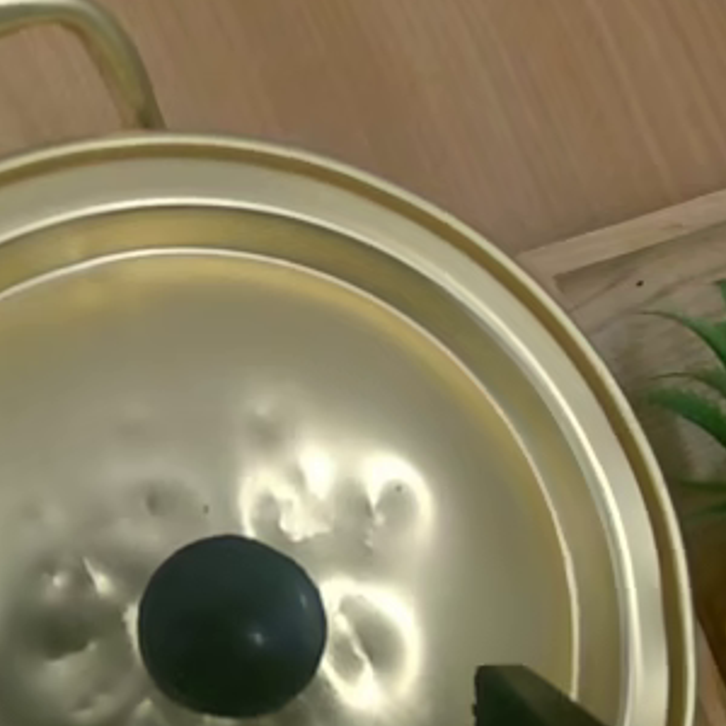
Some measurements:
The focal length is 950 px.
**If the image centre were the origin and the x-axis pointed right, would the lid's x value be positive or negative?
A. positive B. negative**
B.

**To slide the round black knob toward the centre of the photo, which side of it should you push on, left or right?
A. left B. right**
A.

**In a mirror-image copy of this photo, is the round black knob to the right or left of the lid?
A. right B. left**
B.

